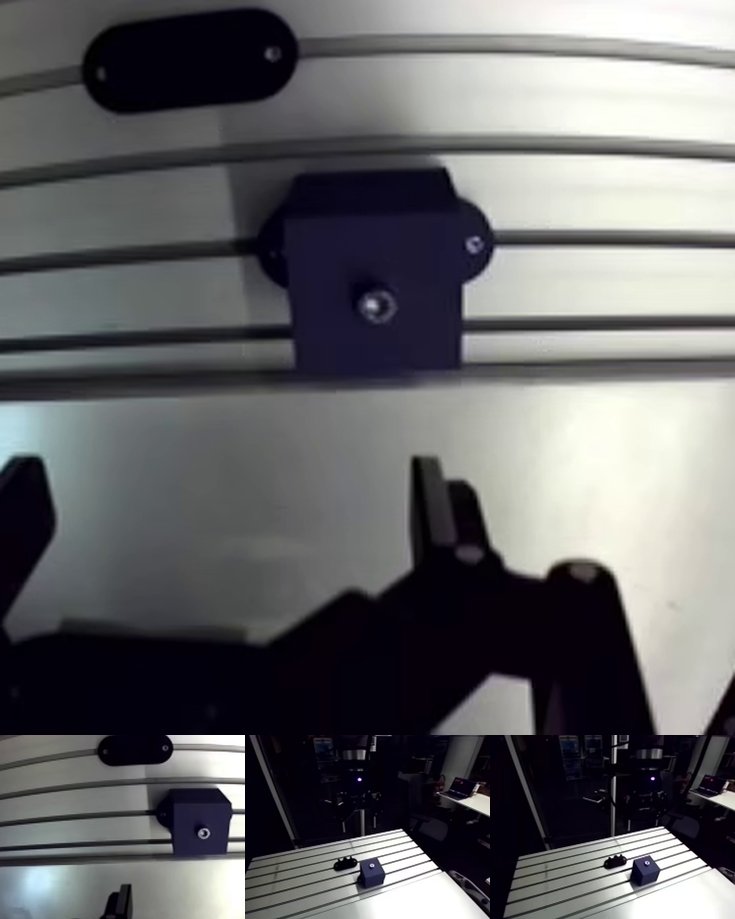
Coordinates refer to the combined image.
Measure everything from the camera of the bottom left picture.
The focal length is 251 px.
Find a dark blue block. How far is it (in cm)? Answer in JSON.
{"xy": [197, 820], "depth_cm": 31.1}
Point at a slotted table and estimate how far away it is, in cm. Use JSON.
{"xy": [37, 806], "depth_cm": 37.2}
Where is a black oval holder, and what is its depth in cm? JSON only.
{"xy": [134, 748], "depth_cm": 31.9}
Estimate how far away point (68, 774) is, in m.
0.346
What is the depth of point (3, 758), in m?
0.327
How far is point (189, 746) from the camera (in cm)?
32.9
